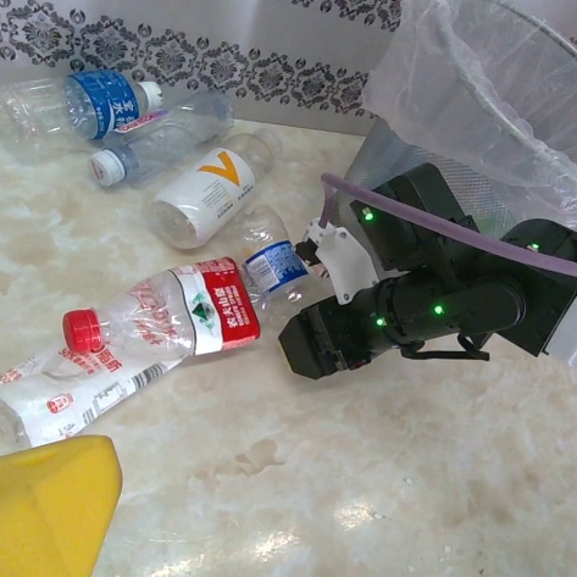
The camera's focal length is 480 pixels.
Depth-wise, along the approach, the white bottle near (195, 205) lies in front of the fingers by 0.376 m.
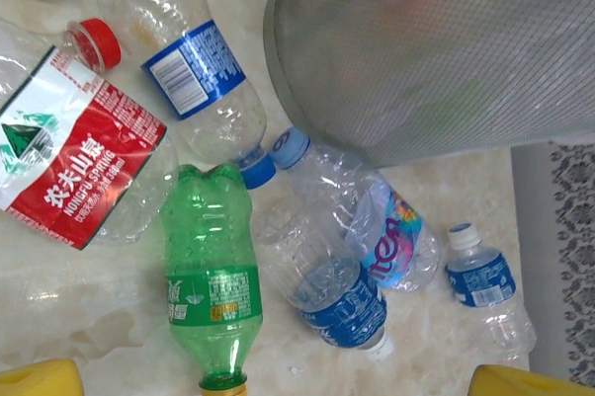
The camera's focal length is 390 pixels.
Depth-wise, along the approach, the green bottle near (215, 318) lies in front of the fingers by 0.118 m.
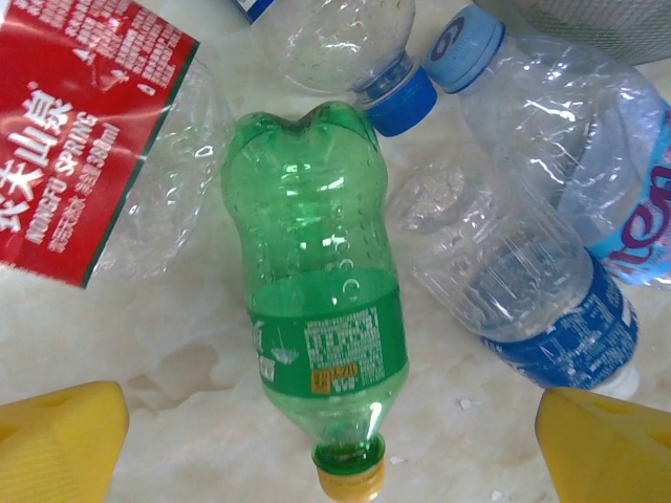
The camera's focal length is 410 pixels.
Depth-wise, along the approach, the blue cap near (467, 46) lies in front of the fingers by 0.115 m.
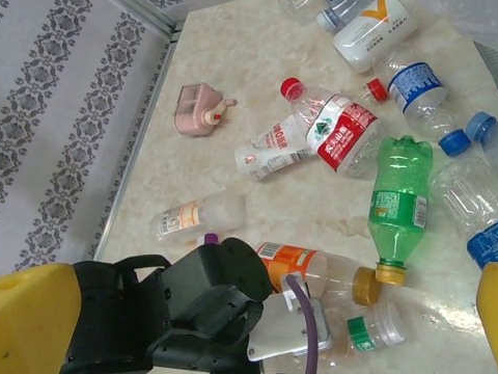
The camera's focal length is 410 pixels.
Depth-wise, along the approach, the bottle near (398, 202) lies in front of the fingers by 0.286 m.
